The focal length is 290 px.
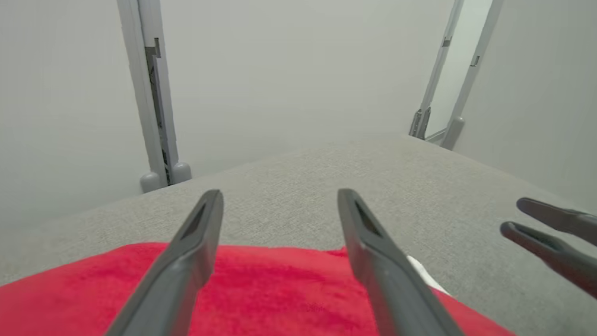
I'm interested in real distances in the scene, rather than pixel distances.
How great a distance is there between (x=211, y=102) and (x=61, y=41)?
223 mm

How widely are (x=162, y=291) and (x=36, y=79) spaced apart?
1.393 ft

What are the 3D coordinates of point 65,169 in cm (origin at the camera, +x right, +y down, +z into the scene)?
(-33.9, 0.2, 40.1)

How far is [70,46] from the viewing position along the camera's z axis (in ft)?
1.146

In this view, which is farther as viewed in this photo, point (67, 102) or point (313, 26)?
point (313, 26)

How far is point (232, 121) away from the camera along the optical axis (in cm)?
55.1

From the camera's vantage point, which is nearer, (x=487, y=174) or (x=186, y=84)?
(x=186, y=84)

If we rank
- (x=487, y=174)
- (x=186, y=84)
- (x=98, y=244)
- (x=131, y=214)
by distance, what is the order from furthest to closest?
(x=487, y=174), (x=186, y=84), (x=131, y=214), (x=98, y=244)

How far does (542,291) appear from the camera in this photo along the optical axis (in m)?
0.313

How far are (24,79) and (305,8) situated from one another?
1.455 ft

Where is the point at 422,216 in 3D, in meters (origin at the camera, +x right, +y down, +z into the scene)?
(0.172, 0.068, 0.405)

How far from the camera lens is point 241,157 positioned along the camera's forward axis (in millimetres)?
601

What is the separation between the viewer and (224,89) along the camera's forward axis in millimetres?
514

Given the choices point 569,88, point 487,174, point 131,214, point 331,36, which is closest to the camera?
point 131,214

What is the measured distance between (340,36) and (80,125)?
1.645ft

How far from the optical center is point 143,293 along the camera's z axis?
0.209ft

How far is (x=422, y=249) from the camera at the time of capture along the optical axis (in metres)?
0.339

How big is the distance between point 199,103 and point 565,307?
0.561 metres

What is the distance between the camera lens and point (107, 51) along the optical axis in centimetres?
37.9

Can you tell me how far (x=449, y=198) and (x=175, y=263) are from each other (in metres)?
0.481

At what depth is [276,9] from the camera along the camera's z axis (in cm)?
50.4

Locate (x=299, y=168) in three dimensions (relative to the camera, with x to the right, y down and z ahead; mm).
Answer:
(2, 1, 481)

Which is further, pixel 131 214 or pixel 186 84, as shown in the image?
pixel 186 84
